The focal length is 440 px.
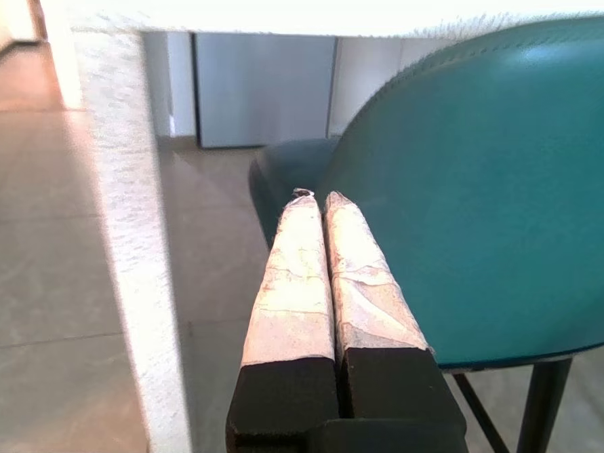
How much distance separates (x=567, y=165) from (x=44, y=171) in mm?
2074

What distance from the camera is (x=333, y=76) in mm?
2122

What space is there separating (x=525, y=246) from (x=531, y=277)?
0.125 feet

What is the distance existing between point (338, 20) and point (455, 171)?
113 millimetres

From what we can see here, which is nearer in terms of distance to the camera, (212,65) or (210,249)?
(210,249)

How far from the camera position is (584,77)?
221 millimetres

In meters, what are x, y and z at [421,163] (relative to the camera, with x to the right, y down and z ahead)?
(0.070, -0.037, 0.262)

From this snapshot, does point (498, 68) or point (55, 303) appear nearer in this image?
point (498, 68)

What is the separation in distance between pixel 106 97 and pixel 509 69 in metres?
0.222

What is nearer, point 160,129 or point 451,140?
point 451,140

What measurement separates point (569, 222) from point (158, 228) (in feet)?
0.912

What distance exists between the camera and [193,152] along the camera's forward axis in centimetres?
208.5

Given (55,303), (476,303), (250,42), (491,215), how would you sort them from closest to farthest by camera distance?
(491,215), (476,303), (55,303), (250,42)

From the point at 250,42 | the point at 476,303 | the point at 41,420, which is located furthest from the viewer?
the point at 250,42

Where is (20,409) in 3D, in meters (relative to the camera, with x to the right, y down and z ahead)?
(-0.621, 0.405, 0.930)

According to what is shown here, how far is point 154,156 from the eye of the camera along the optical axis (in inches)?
11.23

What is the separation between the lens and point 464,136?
0.799 feet

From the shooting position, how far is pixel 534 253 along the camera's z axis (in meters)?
0.308

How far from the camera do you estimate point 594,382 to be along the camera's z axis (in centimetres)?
115.8

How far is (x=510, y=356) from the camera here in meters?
0.408

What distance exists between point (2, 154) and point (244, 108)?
1143 mm

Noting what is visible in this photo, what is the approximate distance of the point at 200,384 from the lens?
40.17 inches

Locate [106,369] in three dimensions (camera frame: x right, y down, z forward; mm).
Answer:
(-480, 350, 1049)
